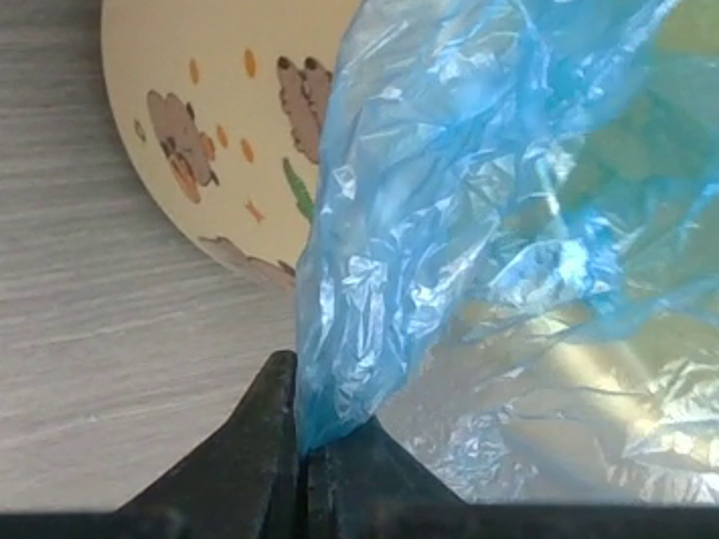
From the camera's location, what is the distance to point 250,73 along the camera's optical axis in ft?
0.693

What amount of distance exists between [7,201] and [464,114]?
24.5 cm

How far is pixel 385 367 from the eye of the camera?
11.4 centimetres

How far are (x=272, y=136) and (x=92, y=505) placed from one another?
21.3cm

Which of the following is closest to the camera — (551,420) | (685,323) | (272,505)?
(272,505)

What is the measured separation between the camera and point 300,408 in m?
0.108

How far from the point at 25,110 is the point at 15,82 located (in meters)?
0.011

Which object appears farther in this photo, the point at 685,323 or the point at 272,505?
the point at 685,323

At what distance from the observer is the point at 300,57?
0.618 ft

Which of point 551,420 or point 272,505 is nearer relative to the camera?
point 272,505

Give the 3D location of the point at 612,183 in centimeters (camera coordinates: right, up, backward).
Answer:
(6.1, 2.1, -21.5)

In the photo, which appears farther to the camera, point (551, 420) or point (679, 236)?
point (679, 236)

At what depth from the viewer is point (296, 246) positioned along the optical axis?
245 millimetres

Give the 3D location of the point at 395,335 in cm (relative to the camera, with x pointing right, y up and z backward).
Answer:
(0.5, -0.9, -11.7)

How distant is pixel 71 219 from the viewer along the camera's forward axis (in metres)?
0.341

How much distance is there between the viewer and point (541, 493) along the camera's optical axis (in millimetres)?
186

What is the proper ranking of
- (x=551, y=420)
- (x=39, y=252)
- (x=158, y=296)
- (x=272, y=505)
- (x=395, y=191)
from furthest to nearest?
(x=158, y=296)
(x=39, y=252)
(x=551, y=420)
(x=395, y=191)
(x=272, y=505)

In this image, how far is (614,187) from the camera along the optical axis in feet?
0.705

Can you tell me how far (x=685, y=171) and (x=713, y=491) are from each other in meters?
0.078

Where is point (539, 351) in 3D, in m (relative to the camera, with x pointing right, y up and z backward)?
(0.039, -0.018, -0.193)

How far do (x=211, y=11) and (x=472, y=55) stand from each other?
11.0 centimetres

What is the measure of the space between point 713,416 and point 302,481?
14.8 cm

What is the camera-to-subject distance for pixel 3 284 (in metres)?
0.329
